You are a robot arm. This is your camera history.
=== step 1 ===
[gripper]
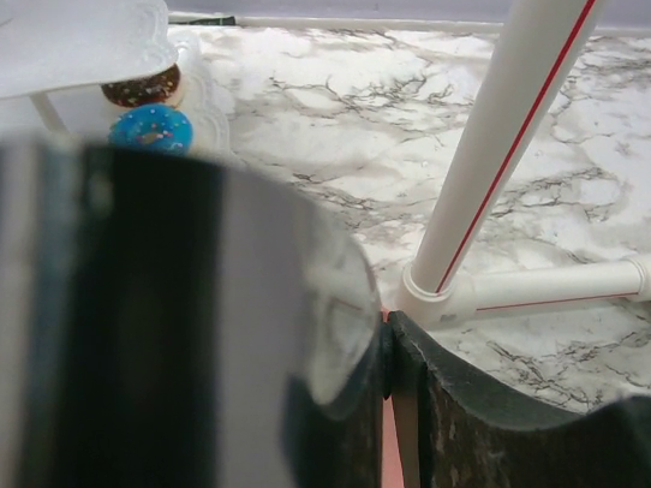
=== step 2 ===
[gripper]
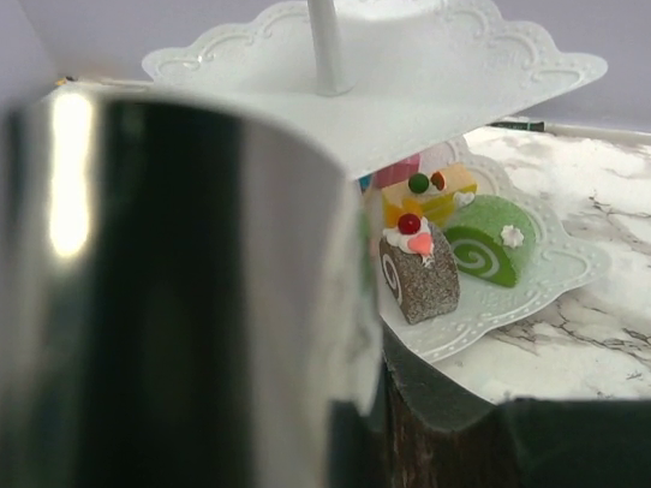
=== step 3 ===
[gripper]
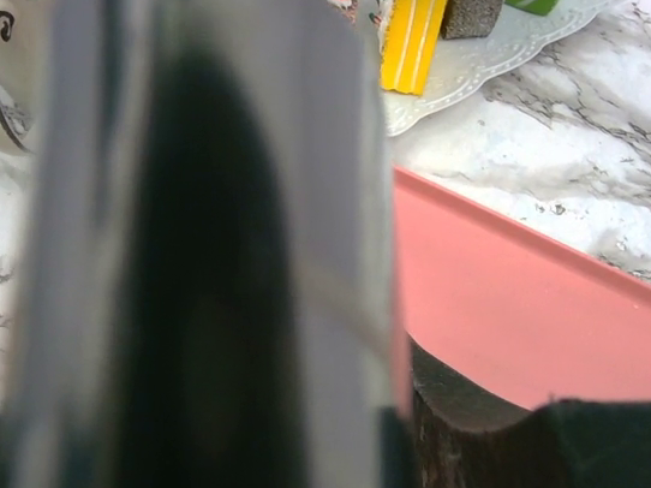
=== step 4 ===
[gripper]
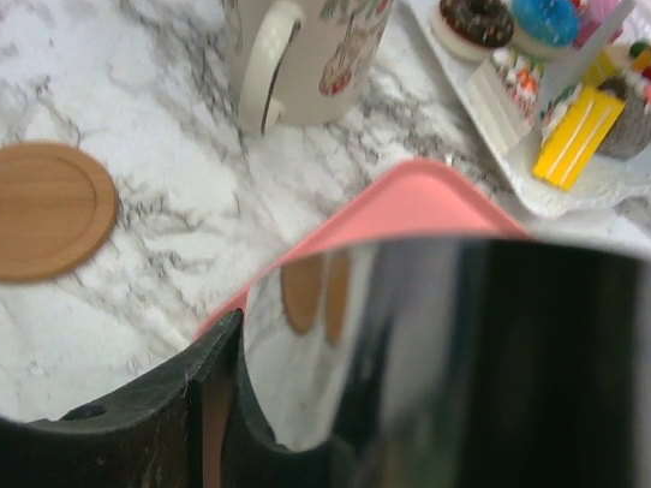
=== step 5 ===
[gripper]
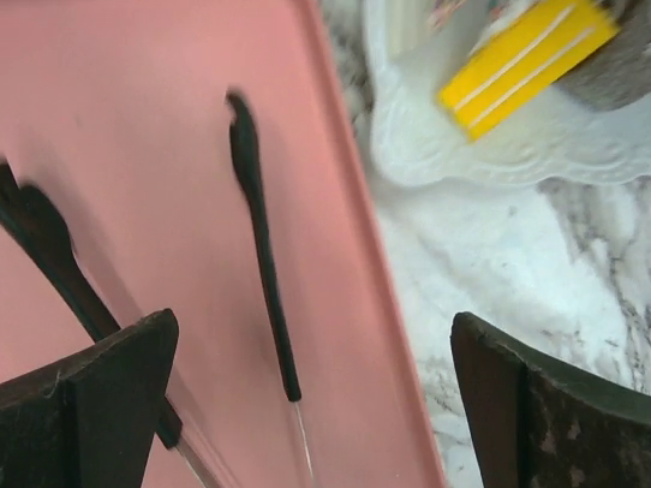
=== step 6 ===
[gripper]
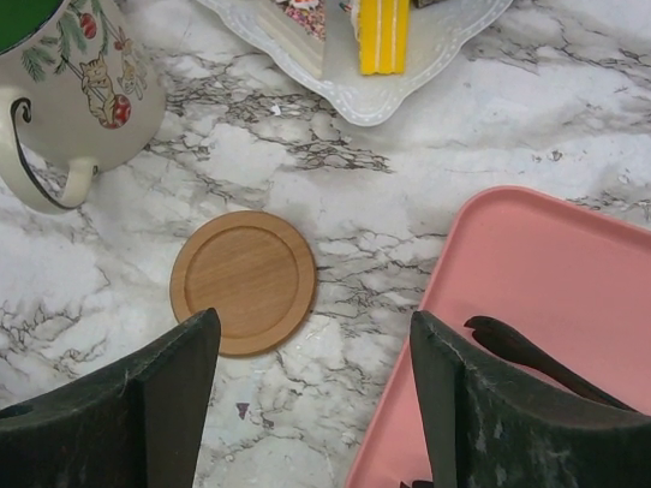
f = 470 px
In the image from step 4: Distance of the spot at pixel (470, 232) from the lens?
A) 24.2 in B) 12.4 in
B)
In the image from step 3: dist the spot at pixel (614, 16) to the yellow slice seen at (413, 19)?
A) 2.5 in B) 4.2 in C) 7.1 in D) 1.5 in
C)
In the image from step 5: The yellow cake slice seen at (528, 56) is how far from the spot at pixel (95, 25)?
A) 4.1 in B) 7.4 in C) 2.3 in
B)
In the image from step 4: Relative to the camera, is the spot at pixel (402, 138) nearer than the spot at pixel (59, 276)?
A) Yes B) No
B)
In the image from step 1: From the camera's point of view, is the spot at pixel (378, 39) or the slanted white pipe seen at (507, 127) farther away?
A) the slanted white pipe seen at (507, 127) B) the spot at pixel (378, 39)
B)
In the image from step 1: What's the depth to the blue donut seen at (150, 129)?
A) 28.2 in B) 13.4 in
B)
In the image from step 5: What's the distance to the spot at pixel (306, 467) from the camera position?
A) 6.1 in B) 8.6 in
B)
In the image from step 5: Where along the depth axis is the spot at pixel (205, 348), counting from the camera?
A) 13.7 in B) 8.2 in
B)
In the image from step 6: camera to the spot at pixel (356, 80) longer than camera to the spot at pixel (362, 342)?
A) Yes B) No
A)
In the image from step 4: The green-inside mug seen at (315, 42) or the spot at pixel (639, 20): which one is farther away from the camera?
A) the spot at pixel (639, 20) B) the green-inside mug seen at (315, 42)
A)
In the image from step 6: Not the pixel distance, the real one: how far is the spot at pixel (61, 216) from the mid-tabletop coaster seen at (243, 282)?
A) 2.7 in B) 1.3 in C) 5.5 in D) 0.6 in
C)
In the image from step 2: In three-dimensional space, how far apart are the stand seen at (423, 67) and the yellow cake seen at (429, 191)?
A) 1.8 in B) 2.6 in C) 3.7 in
C)
